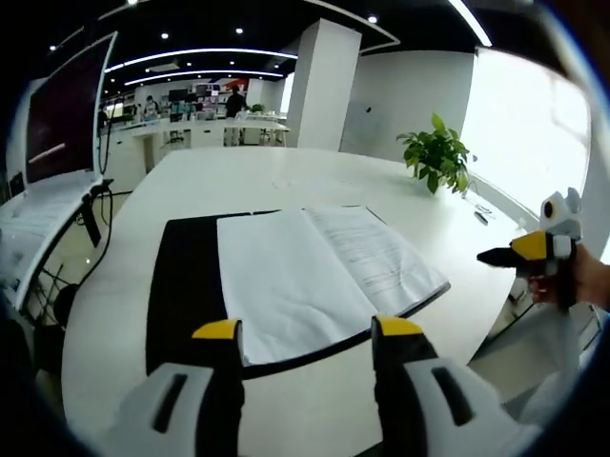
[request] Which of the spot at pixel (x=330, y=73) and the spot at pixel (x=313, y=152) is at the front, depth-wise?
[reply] spot at pixel (x=313, y=152)
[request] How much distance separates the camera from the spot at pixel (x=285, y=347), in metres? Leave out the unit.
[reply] 0.2
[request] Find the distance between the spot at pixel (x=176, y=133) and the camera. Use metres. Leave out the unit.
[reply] 4.1
